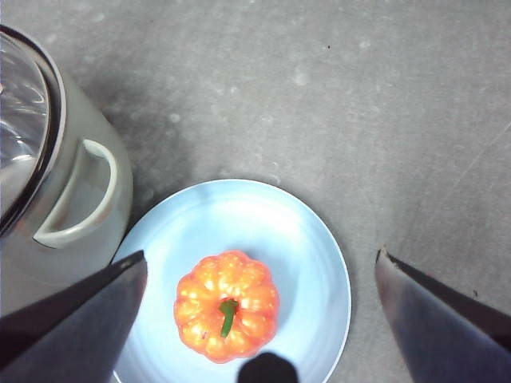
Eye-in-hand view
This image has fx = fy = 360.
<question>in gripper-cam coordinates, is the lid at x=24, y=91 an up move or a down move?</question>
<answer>Up</answer>
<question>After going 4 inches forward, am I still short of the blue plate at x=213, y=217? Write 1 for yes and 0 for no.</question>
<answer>1</answer>
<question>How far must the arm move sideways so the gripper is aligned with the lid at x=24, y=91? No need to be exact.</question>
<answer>Left: 8 inches</answer>
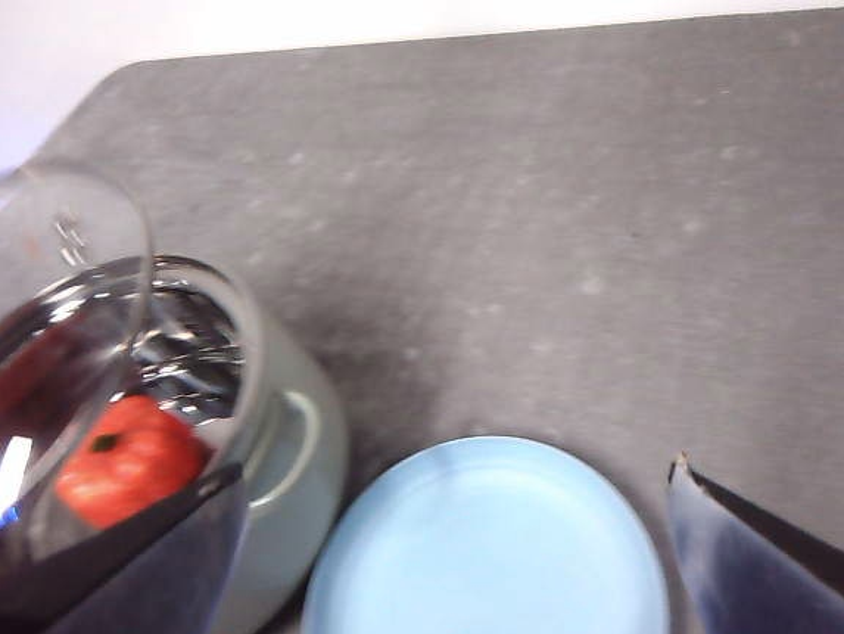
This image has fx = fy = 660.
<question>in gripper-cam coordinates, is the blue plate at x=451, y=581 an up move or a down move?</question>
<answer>Down</answer>
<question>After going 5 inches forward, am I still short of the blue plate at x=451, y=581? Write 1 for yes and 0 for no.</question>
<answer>1</answer>
